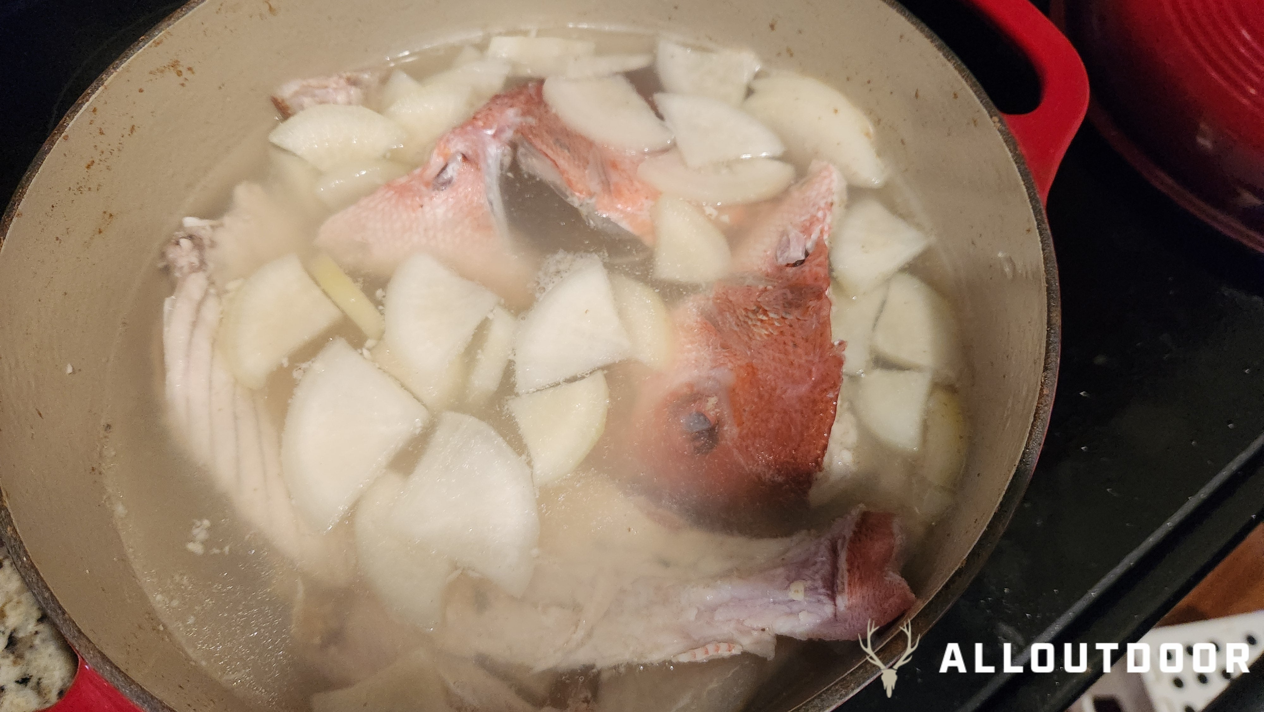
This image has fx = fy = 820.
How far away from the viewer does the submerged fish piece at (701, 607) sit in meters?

0.224 meters

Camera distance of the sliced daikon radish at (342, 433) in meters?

0.239 meters

